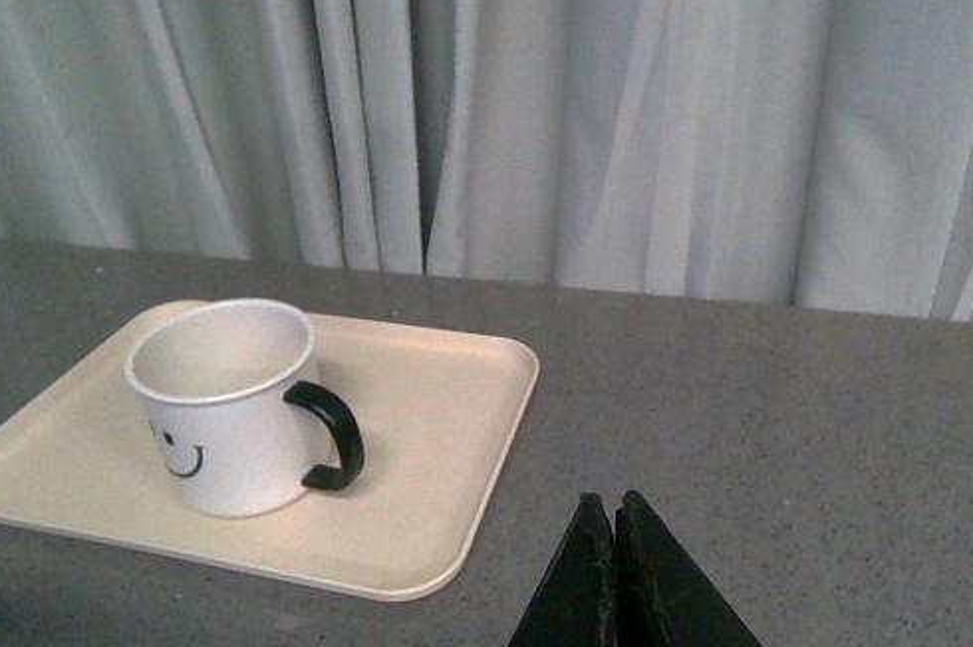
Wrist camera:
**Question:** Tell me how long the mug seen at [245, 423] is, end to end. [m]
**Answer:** 0.12

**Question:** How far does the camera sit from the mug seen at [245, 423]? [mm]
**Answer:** 385

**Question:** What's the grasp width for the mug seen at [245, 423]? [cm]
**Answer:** 8

